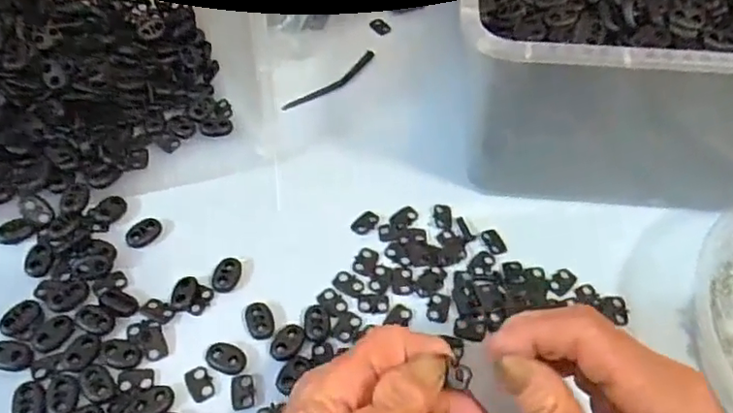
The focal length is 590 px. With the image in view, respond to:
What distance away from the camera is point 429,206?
1.268ft

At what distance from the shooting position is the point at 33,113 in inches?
14.77

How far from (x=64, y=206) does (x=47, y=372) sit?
10.1cm

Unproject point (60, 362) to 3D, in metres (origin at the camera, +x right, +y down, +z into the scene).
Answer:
(-0.161, 0.082, 0.312)

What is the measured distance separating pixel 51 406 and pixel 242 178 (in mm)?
171

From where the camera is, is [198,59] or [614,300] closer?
[614,300]

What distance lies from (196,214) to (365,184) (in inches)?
4.33

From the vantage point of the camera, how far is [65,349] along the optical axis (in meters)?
0.316

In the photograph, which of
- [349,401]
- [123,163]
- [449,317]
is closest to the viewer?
[349,401]

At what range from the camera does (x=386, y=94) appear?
0.436 m

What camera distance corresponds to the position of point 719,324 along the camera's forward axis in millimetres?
338

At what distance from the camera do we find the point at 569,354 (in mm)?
241

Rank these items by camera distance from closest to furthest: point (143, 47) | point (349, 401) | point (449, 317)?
point (349, 401), point (449, 317), point (143, 47)

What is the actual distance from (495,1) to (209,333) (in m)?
0.283

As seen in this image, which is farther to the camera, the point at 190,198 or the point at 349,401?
the point at 190,198

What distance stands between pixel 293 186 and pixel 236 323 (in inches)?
4.01

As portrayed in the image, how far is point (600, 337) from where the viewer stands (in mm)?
237

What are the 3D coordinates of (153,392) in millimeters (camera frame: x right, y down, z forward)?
(-111, 96, 308)

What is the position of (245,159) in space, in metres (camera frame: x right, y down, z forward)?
(-0.082, -0.032, 0.400)

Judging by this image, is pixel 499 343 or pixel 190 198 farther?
pixel 190 198

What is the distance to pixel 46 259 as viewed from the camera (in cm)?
34.4

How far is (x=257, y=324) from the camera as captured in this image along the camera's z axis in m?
0.331

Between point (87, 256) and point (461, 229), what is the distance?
0.740 ft
